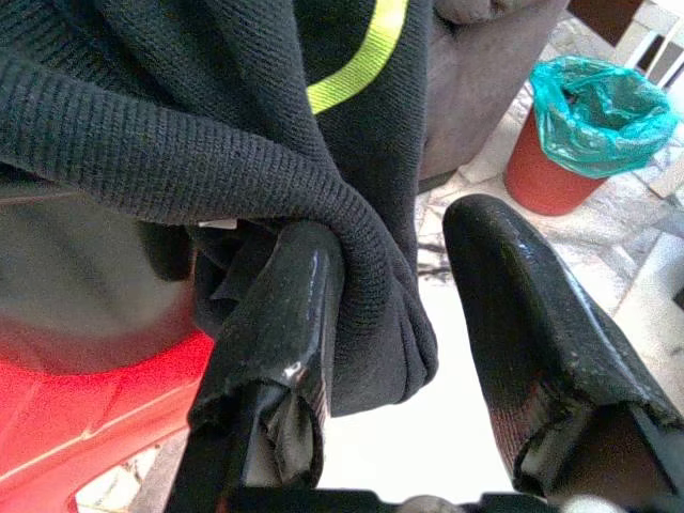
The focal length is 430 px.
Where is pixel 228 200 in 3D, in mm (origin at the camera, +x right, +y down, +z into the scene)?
(-22, -9, 84)

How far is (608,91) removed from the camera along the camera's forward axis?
0.91 m

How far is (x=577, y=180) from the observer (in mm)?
860

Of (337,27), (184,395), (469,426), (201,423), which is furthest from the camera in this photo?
(469,426)

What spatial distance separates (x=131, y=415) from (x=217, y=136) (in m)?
0.28

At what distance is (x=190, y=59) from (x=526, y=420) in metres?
0.09

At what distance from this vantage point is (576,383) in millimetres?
56

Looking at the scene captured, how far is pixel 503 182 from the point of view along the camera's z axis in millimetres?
1038

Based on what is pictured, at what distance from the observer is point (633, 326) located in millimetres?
848

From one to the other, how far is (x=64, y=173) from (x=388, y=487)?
2.263ft

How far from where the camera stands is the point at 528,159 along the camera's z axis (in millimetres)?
908

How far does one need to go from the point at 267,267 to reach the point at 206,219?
0.02 m

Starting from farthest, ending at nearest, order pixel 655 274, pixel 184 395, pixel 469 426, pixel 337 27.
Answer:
pixel 655 274, pixel 469 426, pixel 184 395, pixel 337 27

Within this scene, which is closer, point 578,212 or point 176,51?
point 176,51

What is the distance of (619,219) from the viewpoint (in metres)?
1.00

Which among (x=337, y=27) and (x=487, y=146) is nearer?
(x=337, y=27)

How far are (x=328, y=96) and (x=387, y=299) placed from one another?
51mm

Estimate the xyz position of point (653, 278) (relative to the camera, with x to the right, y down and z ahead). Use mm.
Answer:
(657, 62, 917)

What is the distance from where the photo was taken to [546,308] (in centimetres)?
6.2

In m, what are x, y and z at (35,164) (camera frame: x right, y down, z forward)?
(-0.051, -0.014, 0.072)

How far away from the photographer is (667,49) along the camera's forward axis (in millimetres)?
941

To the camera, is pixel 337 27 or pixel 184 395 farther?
pixel 184 395
